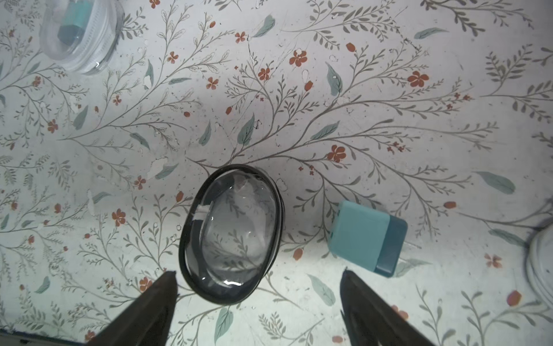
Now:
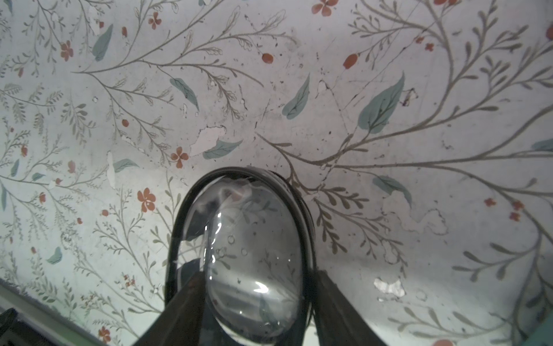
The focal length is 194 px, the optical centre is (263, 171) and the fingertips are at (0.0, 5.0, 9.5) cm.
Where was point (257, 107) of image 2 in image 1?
[185, 142]
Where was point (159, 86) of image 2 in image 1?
[123, 139]
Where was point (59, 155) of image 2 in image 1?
[46, 202]
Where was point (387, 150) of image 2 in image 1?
[253, 152]
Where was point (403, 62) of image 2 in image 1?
[252, 108]
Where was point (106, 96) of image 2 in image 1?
[85, 152]
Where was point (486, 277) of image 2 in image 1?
[307, 207]
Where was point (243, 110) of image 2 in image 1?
[177, 145]
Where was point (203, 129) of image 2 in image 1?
[154, 161]
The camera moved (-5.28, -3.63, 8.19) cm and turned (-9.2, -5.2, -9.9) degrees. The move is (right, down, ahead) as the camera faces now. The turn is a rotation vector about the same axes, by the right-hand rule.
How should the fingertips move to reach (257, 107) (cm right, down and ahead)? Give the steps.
Match in image 1: (185, 142)
Lens distortion: small
With the camera's turn undone = (185, 142) rotated by (9.2, 5.2, 9.9) degrees = (211, 99)
Disparity in x = 211 - 257 = -46 px
Pixels from centre = 211 - 263 = -52 px
Depth = (focal length * move right - pixels from centre * move ahead) / disparity = (194 * (-5.28) - (-52) * 8.19) / (-46) = (-1024.32 - (-425.88)) / (-46) = -598.44 / (-46) = 13.0 cm
Right of the camera ≈ -0.4 cm
Down from the camera ≈ -4.0 cm
From the fingertips = (right, down, depth) - fingertips = (-0.4, -4.0, 13.0) - (0.0, 5.0, 9.5) = (-0.4, -9.0, 3.5) cm
If I closed now, would that point be between the fingertips? no
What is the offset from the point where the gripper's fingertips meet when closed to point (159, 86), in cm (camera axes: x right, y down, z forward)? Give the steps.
Match in image 1: (123, 139)
Lens distortion: small
With the camera's turn undone = (123, 139) rotated by (9.2, 5.2, 9.9) degrees = (152, 87)
Disparity in x = 152 - 159 = -7 px, too small to triangulate
Estimated depth ≈ 15.1 cm
Right of the camera ≈ -8.0 cm
Down from the camera ≈ -6.2 cm
From the fingertips = (right, down, depth) - fingertips = (-8.0, -6.2, 15.1) - (0.0, 5.0, 9.5) = (-8.0, -11.2, 5.6) cm
If I closed now, would that point be between the fingertips? no
